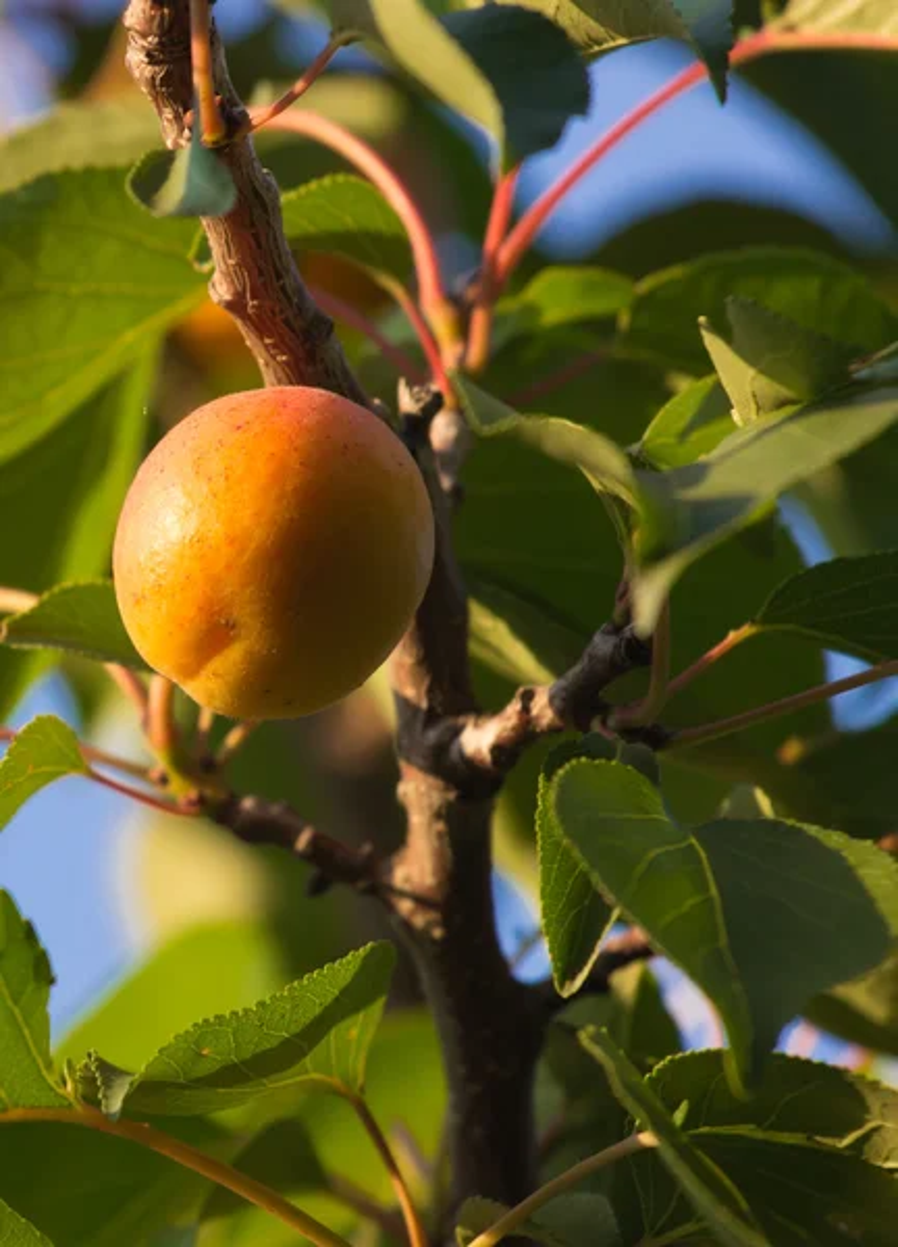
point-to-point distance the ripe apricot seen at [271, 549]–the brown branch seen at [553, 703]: 6 cm
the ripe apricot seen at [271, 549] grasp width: 4 cm
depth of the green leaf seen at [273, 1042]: 36 cm
